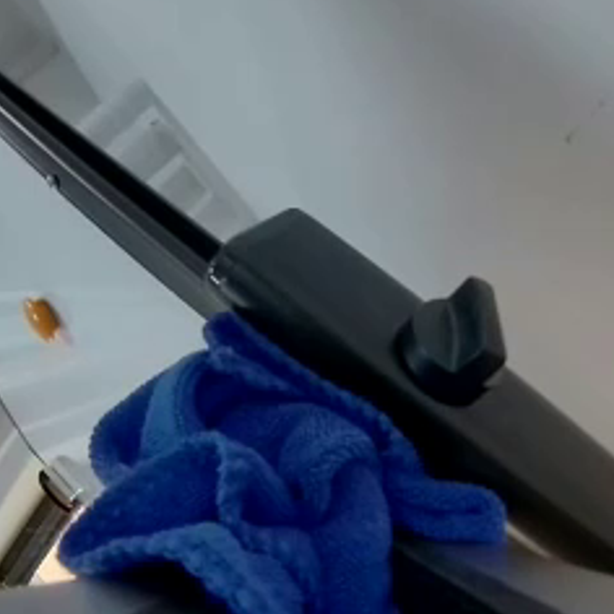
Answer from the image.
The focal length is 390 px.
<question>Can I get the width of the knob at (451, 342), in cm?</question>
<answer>2.9 cm</answer>
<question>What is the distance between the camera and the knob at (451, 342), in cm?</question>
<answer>9.9 cm</answer>
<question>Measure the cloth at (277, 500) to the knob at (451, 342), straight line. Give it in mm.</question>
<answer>57 mm</answer>
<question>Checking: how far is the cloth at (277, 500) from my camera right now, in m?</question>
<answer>0.085 m</answer>
